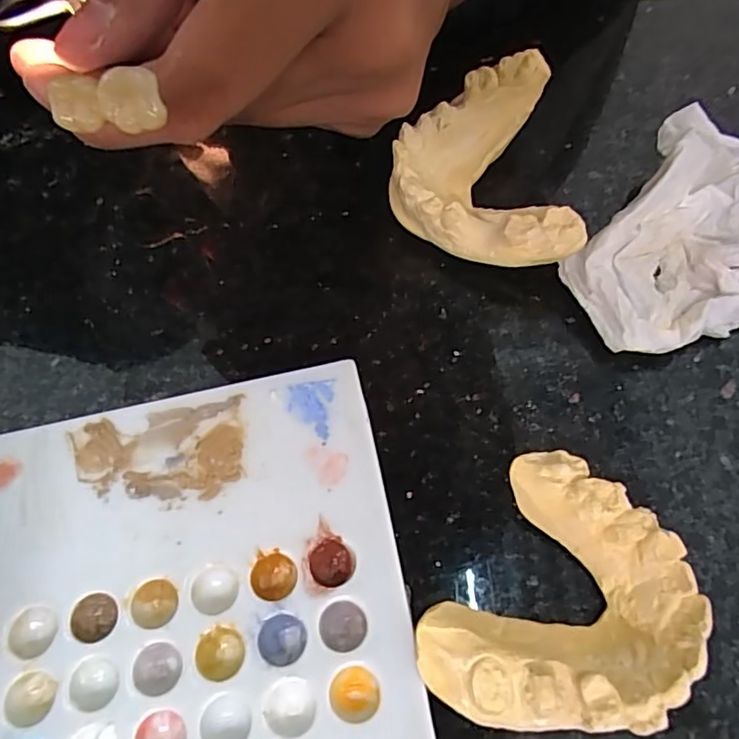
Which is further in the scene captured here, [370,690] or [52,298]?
[52,298]

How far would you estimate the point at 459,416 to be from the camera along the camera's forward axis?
161mm

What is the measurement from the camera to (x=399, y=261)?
0.19 metres

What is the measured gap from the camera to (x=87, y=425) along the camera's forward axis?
15.4 centimetres

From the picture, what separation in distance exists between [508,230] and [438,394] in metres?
0.05

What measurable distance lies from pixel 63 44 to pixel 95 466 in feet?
0.31

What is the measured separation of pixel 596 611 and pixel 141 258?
16.5cm

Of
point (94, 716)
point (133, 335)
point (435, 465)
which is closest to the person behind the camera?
point (94, 716)

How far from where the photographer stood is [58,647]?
0.13m

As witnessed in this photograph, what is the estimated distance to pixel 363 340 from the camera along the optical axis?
17.4cm

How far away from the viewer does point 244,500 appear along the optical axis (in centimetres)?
14.3

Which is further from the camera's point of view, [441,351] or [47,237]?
[47,237]

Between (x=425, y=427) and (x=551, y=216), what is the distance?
68 millimetres

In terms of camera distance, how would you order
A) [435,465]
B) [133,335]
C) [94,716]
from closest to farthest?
1. [94,716]
2. [435,465]
3. [133,335]

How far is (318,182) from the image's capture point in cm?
20.1

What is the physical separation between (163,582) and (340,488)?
0.05 metres

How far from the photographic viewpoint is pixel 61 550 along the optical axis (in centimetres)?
14.0

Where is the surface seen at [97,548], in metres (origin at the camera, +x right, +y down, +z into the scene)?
(-0.065, 0.042, 0.140)

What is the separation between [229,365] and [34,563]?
0.07m

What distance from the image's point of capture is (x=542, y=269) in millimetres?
178

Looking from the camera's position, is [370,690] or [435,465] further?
[435,465]

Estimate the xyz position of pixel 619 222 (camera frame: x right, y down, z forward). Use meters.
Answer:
(0.069, -0.041, 0.164)

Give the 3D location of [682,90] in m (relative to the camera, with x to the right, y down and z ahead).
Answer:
(0.112, -0.100, 0.211)
